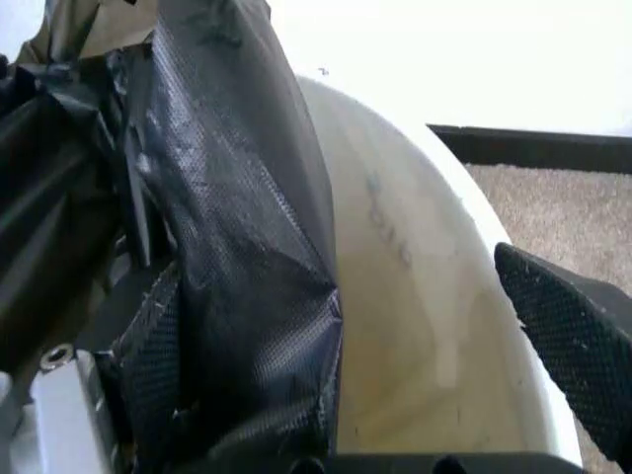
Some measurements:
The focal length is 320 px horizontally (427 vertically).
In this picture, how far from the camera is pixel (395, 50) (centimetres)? About 38.2 centimetres from the camera.
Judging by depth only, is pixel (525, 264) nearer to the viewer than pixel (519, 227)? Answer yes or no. Yes
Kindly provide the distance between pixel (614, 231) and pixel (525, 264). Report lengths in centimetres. Best guess: 49.9 centimetres.
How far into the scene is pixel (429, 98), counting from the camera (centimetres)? The depth is 42.5 centimetres.
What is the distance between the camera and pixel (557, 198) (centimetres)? About 46.3 centimetres from the camera.
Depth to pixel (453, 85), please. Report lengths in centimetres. Approximately 41.0 centimetres.
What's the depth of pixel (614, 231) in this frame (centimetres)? 44.5 centimetres, roughly.
